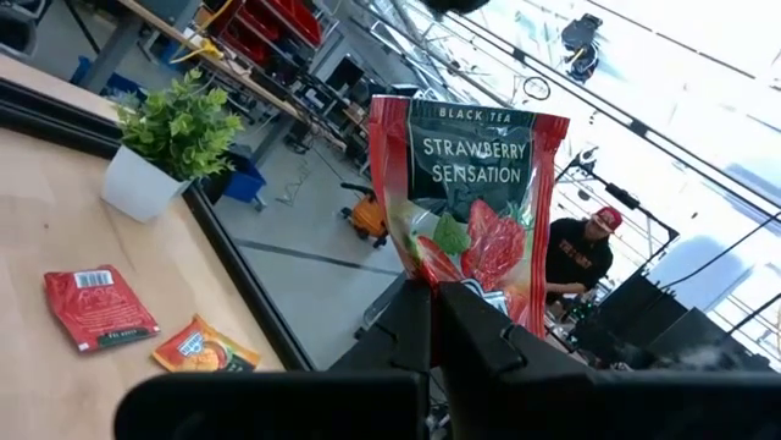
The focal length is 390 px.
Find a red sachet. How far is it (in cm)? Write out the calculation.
Location: (95, 306)
Opposite edges: (56, 315), (135, 296)
Size in pixels = sqrt((135 - 56)**2 + (315 - 296)**2) = 81 px
Real size ~ 5.8 cm
Depth = focal length * real size / size in pixels = 390 * 5.8 / 81 = 27.9 cm
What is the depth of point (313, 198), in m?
3.981
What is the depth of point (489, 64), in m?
4.176
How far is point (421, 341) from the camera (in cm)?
6.7
